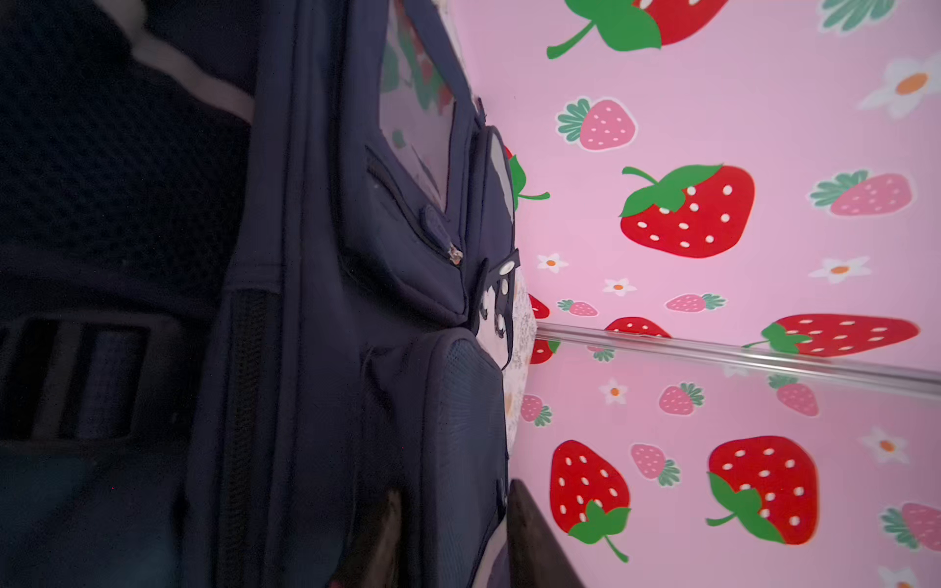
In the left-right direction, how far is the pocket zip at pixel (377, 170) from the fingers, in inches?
1 inch to the left
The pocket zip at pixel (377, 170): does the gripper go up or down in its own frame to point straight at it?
up
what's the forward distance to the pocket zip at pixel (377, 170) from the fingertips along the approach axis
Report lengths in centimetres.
about 8 centimetres
